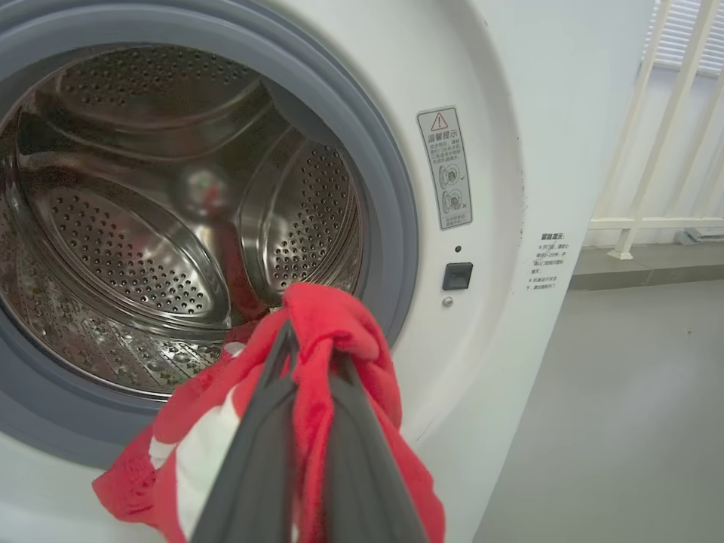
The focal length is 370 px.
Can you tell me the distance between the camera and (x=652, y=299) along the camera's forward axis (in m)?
1.45

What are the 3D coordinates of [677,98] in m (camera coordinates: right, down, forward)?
(1.151, -0.633, 1.436)

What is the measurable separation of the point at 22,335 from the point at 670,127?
196.4cm

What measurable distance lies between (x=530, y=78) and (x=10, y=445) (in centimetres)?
42.3

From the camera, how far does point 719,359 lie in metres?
1.09

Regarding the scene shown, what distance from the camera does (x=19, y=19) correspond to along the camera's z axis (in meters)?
0.15

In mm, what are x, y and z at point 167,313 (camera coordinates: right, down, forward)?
(-329, 71, 587)

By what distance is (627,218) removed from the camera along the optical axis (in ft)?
5.30

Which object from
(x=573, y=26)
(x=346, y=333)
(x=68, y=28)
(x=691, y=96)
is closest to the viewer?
(x=346, y=333)

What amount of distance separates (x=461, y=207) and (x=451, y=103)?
69 millimetres

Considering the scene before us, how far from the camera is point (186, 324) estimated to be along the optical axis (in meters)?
0.60

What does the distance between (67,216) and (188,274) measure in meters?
0.19

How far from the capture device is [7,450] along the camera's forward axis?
0.729 feet

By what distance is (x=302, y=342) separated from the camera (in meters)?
0.09

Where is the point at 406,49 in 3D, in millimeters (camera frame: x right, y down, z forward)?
(25, -126, 216)

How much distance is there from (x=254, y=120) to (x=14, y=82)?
0.36 m

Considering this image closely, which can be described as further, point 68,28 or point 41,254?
point 41,254

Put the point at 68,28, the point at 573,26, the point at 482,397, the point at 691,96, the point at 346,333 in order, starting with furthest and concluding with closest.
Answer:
the point at 691,96, the point at 482,397, the point at 573,26, the point at 68,28, the point at 346,333

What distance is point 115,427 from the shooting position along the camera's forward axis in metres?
0.27

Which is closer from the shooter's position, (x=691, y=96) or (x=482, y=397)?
(x=482, y=397)

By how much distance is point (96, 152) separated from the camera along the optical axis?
1.546 feet

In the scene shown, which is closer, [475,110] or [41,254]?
[475,110]

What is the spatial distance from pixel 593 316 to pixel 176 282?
1.29 m
